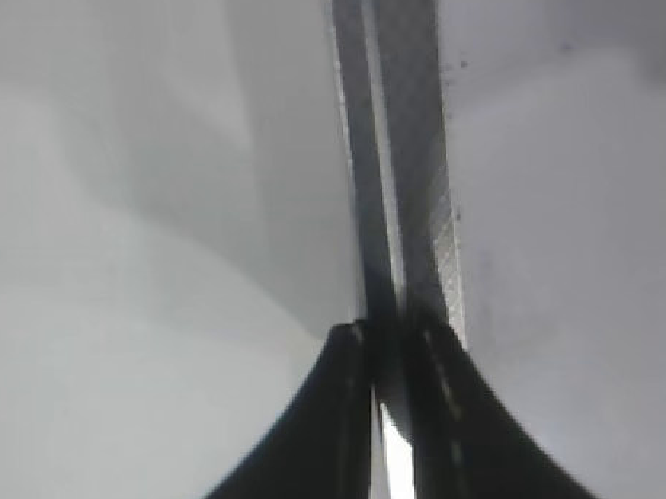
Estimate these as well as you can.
- estimated depth of pixel (426, 380): 0.098 m
- estimated depth of pixel (325, 469): 0.079 m
- estimated depth of pixel (492, 493): 0.073 m
- estimated depth of pixel (153, 344): 0.128 m
